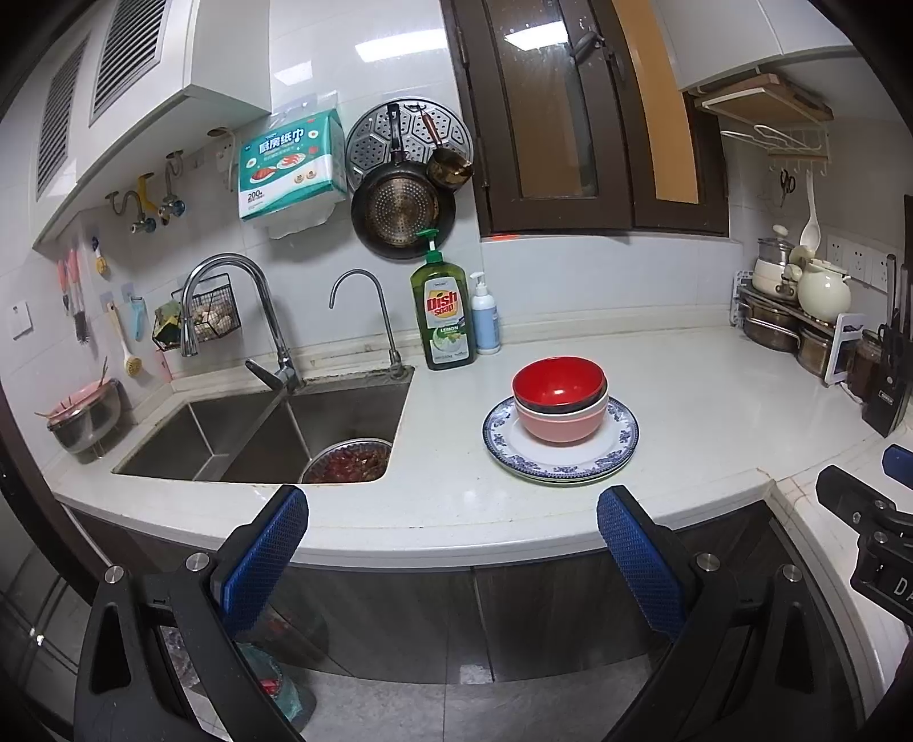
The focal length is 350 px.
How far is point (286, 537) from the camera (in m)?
0.090
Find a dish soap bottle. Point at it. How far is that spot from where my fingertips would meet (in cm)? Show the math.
Where the fingertips would meet: pixel (451, 479), depth ≈ 13.1 cm
Dish soap bottle: pixel (439, 284), depth ≈ 65.9 cm
Forward = object depth − fingertip depth = 65.9 − 13.1 = 52.8 cm
Right of the fingertips ≈ -2.5 cm
Down from the fingertips ≈ -23.6 cm
Straight-line distance = √(forward² + right² + down²) = √(52.8² + (-2.5)² + (-23.6)²) = 57.9 cm
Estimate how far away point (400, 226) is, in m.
0.673
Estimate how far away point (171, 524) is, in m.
0.388
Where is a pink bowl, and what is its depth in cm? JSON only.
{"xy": [556, 431], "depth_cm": 41.5}
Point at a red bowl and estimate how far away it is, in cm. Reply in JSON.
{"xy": [559, 384], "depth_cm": 47.2}
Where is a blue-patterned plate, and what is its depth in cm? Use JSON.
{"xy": [581, 462], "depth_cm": 40.1}
